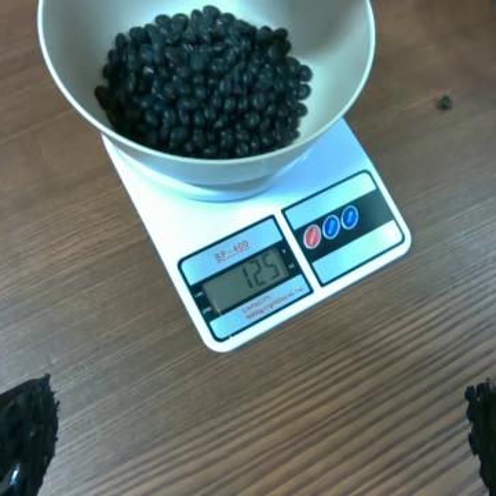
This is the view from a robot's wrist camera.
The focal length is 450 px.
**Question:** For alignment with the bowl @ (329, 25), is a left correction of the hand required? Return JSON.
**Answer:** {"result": false}

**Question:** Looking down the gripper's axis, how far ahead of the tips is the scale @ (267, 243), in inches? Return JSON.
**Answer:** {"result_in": 7.2}

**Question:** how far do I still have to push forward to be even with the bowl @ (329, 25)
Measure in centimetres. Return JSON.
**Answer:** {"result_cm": 23.0}

